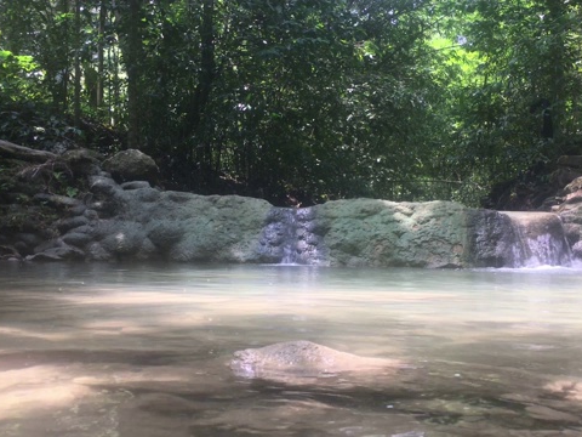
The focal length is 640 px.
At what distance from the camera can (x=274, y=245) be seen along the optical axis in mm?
9439

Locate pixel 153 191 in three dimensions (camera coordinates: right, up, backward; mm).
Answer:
(-2115, 420, -9898)

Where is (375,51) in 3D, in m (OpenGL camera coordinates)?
(1.78, 3.52, -13.37)

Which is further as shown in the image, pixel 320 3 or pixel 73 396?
pixel 320 3

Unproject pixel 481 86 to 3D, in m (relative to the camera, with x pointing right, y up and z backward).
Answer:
(4.27, 2.94, -14.06)

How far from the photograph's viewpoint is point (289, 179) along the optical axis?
1385cm

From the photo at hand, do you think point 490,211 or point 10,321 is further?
point 490,211

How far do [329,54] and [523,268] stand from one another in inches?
233

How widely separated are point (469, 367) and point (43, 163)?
9.39 metres

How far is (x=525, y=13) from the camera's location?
1333 cm

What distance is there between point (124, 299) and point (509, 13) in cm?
1221

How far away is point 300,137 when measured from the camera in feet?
43.0

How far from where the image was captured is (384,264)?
29.7 ft

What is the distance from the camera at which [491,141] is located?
1360 centimetres

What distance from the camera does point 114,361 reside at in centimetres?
221

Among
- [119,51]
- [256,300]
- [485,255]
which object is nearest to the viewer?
[256,300]

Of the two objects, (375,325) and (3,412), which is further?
(375,325)

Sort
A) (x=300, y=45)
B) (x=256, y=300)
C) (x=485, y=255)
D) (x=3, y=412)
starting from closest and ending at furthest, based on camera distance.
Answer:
(x=3, y=412)
(x=256, y=300)
(x=485, y=255)
(x=300, y=45)

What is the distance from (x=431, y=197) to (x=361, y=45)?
5457mm

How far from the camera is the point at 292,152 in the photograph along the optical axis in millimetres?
13126

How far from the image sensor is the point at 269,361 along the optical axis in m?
2.16

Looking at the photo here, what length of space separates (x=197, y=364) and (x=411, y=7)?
13.2 metres

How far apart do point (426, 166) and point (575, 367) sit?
14.7 meters
